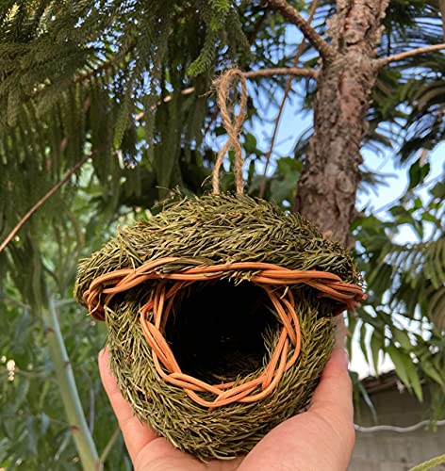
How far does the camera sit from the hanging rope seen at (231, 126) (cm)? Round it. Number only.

41

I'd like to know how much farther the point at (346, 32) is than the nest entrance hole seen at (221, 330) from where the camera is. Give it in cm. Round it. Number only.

10

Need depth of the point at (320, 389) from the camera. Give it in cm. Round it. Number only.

40

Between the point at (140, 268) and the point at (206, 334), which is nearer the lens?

point at (140, 268)

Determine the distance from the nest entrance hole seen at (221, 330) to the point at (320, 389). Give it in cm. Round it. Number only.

7

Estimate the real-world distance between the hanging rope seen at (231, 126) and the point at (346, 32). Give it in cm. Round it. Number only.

17

